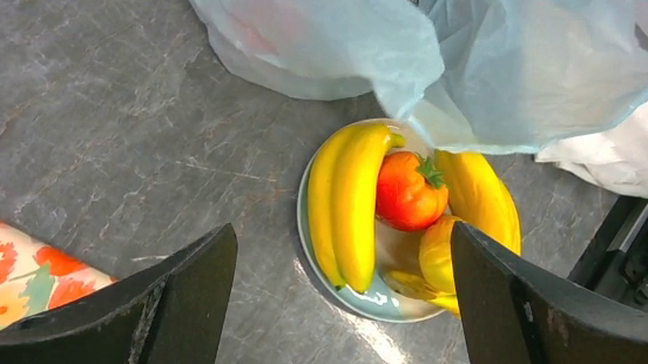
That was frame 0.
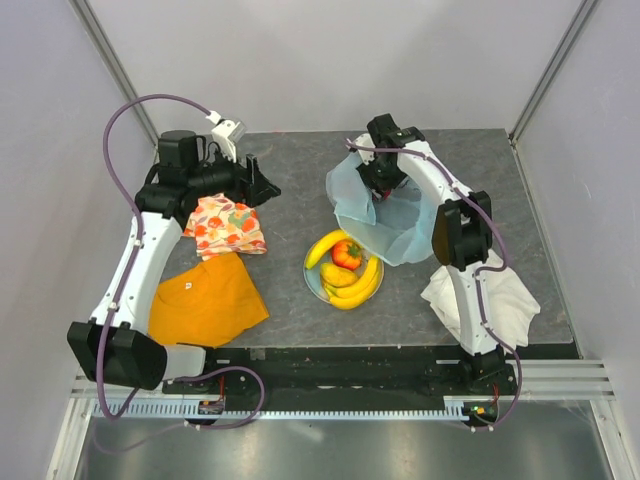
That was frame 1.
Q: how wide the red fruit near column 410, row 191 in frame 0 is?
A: Roughly 6.6 centimeters
